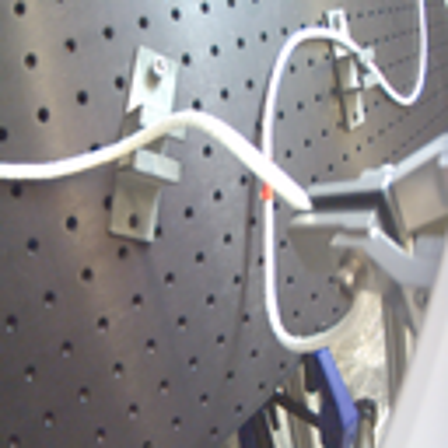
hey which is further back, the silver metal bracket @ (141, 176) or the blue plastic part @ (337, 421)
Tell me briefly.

I'd go with the blue plastic part.

